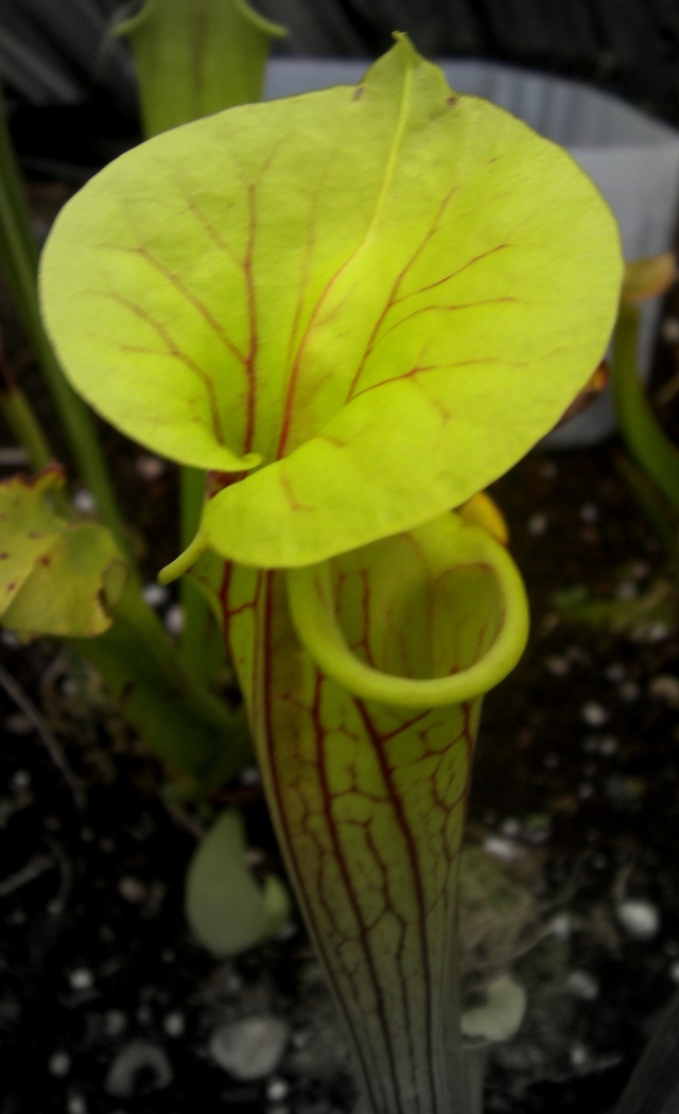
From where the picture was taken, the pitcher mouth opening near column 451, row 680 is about 215 millimetres away.
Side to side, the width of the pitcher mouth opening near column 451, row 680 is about 40 millimetres.
